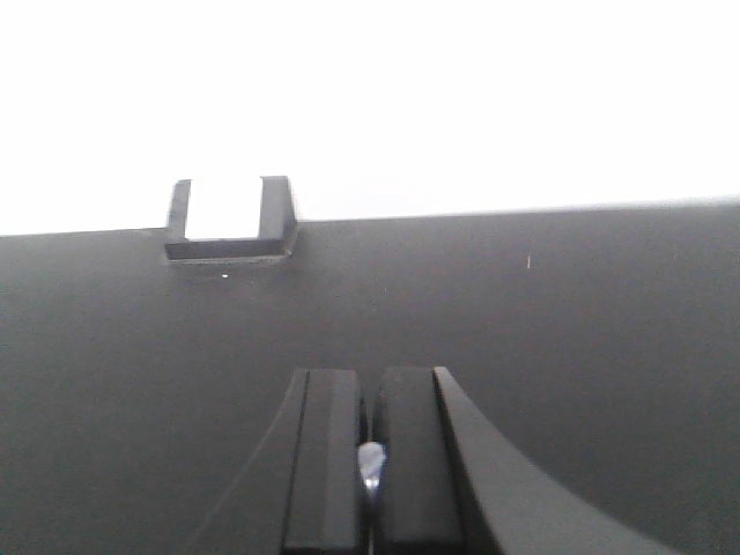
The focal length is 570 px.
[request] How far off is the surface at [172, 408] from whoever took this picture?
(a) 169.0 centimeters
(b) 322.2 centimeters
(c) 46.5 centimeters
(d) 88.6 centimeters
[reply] c
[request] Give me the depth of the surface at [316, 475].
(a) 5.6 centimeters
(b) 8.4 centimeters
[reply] b
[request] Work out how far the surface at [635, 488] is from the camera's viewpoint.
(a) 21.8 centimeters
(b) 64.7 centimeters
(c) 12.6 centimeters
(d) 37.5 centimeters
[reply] d
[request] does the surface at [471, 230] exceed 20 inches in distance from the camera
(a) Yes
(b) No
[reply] a
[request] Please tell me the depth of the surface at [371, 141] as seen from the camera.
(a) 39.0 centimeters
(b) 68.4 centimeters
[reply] b
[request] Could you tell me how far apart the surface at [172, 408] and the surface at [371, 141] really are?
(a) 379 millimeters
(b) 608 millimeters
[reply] a
